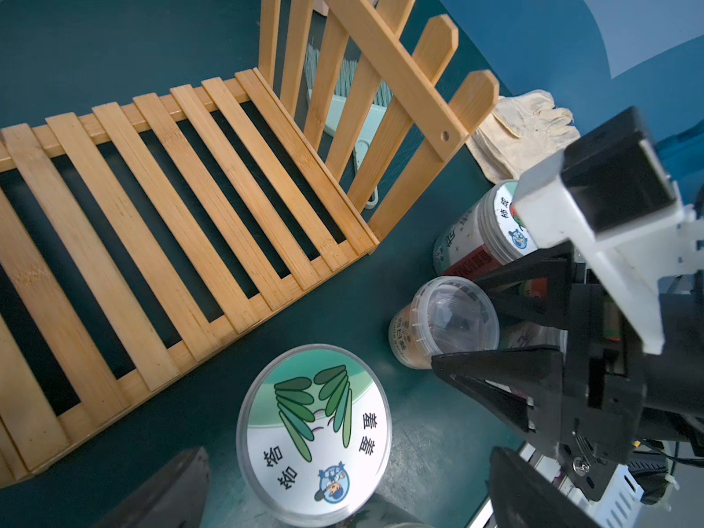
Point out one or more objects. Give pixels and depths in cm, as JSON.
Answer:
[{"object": "jar", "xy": [313, 426], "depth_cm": 14.7}]

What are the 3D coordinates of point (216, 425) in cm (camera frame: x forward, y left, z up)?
(20.1, 9.6, -10.7)

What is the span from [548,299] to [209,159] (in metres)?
0.301

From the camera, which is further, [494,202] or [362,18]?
[494,202]

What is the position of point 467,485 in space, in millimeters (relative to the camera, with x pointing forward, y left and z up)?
(244, -100, -179)

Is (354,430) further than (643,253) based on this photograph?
Yes

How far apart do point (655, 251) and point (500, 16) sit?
535 millimetres

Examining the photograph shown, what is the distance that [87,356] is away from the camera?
17.9 cm

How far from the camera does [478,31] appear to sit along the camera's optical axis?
1.698 ft

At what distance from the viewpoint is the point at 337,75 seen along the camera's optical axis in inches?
9.22

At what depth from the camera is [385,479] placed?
224 millimetres

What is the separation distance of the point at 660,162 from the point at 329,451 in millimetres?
171

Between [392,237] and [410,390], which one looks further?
[392,237]

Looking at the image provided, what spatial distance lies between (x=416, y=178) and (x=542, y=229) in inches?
4.11

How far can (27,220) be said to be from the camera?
0.209 metres

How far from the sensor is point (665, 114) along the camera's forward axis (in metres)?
0.421

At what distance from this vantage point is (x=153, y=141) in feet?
0.859

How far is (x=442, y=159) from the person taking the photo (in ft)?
0.613
